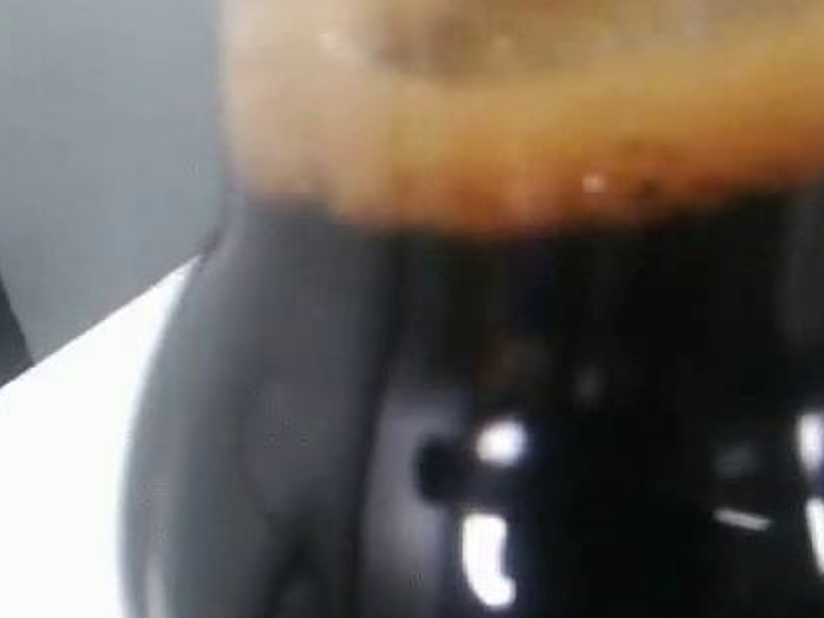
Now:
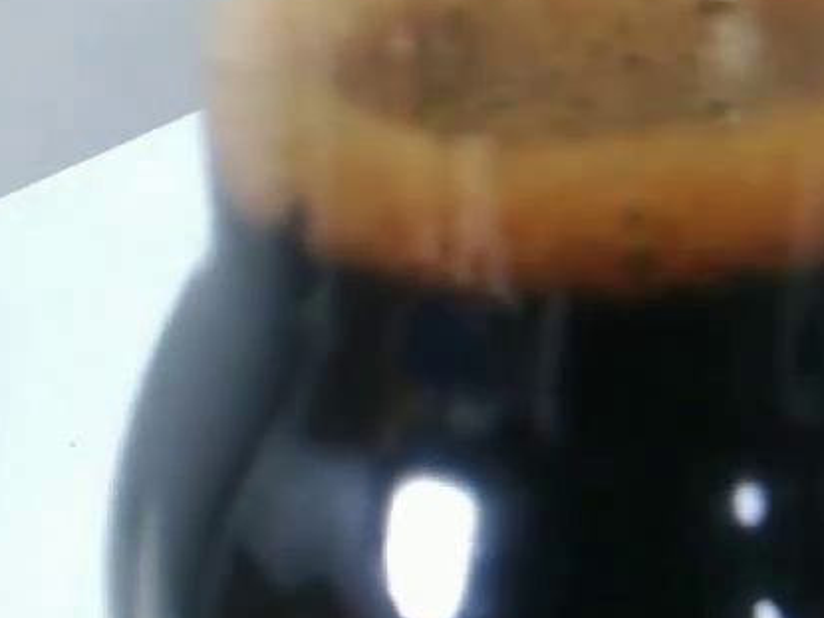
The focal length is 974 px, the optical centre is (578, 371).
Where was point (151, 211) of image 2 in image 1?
out of view
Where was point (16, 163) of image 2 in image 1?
out of view
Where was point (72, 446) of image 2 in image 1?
out of view
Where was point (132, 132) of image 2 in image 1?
out of view
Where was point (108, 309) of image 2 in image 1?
out of view
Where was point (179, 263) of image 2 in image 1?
out of view
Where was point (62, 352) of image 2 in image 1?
out of view
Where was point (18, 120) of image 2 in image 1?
out of view
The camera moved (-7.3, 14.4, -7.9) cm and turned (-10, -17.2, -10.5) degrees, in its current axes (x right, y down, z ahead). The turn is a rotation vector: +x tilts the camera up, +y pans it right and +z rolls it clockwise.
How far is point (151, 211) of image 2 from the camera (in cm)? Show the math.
Match in image 1: out of view, so can't triangulate
Depth by eye ≈ 50.8 cm
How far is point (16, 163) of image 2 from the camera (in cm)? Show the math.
Match in image 1: out of view, so can't triangulate
Depth by eye ≈ 53.1 cm
